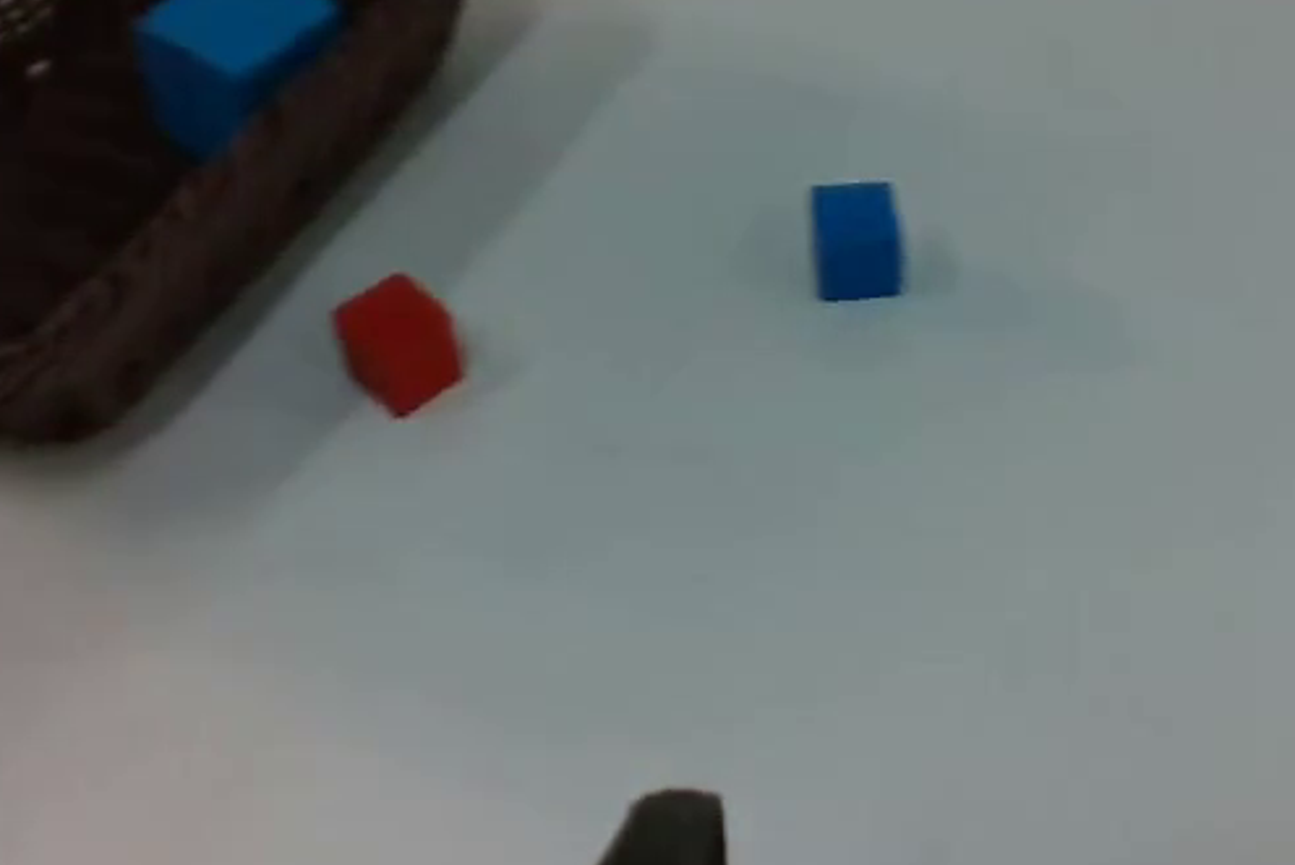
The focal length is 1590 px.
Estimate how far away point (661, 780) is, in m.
0.431
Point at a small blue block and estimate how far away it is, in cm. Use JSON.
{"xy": [855, 241], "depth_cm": 53.3}
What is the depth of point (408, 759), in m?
0.437
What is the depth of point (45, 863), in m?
0.418
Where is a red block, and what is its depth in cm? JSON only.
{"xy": [395, 346], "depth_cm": 50.0}
